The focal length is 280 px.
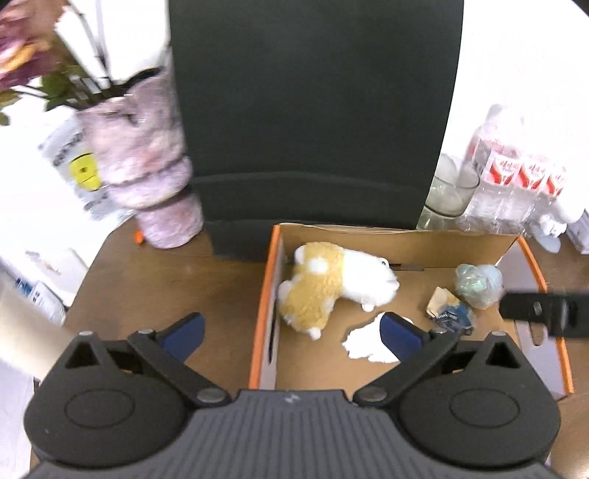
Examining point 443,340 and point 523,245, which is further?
point 523,245

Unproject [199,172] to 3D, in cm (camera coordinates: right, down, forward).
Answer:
(-10.1, -8.1, 27.7)

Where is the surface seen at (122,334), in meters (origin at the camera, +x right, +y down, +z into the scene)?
(-0.222, 0.113, 0.296)

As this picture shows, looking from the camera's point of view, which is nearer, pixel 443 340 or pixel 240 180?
pixel 443 340

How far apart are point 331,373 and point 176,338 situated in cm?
19.9

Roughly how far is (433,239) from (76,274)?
1.021m

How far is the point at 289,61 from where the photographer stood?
0.193 meters

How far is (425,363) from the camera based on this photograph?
2.78 inches

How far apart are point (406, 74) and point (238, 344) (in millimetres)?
314

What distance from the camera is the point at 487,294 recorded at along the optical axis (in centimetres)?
26.2

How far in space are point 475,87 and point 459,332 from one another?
30.9 centimetres

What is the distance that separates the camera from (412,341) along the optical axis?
0.102 metres

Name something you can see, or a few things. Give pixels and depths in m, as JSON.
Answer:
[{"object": "tan-and-blue wrapper", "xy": [447, 309], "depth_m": 0.274}, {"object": "pale green crumpled wad", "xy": [478, 282], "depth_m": 0.269}, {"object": "tall black paper bag", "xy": [313, 110], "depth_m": 0.223}, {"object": "crumpled white tissue", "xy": [364, 344], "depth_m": 0.266}, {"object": "yellow-and-white plush toy", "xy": [331, 287], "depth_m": 0.278}, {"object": "orange-edged cardboard box", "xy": [263, 306], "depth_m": 0.239}]

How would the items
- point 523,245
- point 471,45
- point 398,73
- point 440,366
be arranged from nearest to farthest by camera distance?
point 440,366, point 398,73, point 471,45, point 523,245

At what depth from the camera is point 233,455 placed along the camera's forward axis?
40 millimetres

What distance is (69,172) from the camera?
32.2 cm

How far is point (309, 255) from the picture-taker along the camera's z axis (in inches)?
11.47

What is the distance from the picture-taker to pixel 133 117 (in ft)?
0.743
